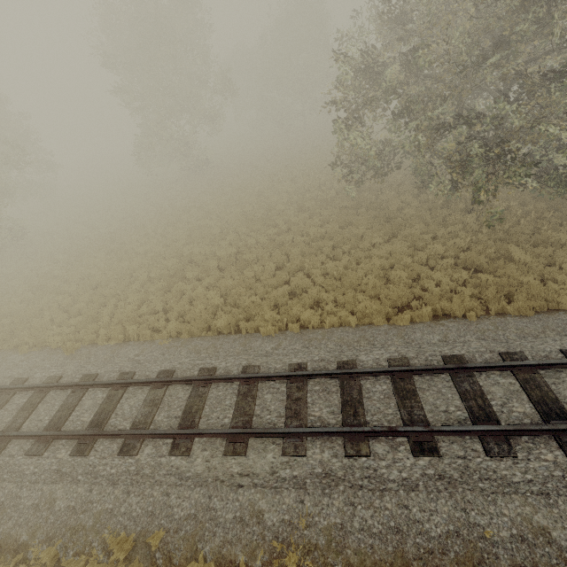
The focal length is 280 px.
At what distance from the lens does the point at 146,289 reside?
1421cm

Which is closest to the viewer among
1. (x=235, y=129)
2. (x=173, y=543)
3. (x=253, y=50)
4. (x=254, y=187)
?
(x=173, y=543)

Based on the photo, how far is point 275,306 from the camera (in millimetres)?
10609

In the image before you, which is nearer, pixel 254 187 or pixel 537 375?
pixel 537 375

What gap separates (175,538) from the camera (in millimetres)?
5680

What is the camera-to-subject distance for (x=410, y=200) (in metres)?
16.3

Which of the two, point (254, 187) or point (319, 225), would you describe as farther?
point (254, 187)

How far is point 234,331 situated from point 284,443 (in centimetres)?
505

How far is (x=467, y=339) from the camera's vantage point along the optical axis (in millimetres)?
8094

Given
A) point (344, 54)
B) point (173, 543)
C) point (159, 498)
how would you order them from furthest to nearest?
point (344, 54)
point (159, 498)
point (173, 543)

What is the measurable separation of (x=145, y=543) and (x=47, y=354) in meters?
8.57

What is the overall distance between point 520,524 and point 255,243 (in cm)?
1449

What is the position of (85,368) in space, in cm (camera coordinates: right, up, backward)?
(-682, -294, -977)

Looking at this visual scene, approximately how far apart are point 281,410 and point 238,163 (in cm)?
3044

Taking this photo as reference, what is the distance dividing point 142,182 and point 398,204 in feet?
93.1

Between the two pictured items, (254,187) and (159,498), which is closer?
(159,498)

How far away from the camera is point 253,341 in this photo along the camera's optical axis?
9.55 m

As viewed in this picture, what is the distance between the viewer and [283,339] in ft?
30.8

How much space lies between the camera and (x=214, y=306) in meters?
11.9

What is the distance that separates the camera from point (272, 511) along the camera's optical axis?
5715 mm

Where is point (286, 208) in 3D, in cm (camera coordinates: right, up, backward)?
(21, 506, -1916)
